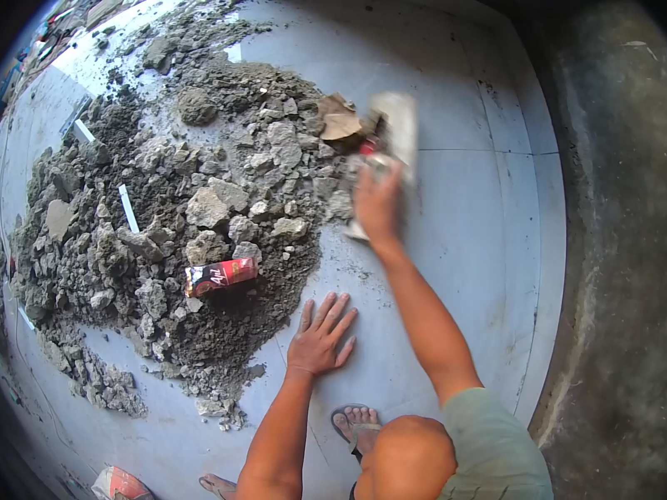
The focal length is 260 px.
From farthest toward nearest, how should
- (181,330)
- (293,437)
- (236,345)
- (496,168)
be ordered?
(496,168) → (236,345) → (181,330) → (293,437)

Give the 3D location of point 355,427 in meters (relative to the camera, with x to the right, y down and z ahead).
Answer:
(0.045, 0.404, 0.482)

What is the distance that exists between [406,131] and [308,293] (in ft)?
1.126

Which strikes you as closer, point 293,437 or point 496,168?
point 293,437

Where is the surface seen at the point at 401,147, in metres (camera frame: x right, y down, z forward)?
(0.117, -0.183, 0.415)

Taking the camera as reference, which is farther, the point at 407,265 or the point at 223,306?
the point at 223,306

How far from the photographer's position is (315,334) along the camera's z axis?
438 millimetres

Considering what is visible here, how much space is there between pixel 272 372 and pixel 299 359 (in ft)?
0.248

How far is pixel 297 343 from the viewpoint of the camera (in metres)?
0.448

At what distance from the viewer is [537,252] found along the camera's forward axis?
61.8 centimetres

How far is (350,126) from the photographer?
1.261 feet

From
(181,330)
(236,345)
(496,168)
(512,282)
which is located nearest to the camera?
(181,330)

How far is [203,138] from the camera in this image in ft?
1.244

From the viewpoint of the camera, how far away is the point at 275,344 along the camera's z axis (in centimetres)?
46.0

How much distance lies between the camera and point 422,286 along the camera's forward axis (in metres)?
0.340

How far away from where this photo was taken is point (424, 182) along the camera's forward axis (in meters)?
0.490

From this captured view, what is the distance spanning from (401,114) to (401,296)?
324 mm

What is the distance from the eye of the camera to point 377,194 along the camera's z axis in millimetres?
357

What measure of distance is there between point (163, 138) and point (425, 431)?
0.569m

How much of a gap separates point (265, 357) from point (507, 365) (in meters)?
0.783

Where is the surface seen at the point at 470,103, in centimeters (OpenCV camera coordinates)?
(33.3, -37.6, 50.0)

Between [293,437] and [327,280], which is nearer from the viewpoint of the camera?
[293,437]

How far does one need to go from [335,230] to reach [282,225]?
0.098 meters
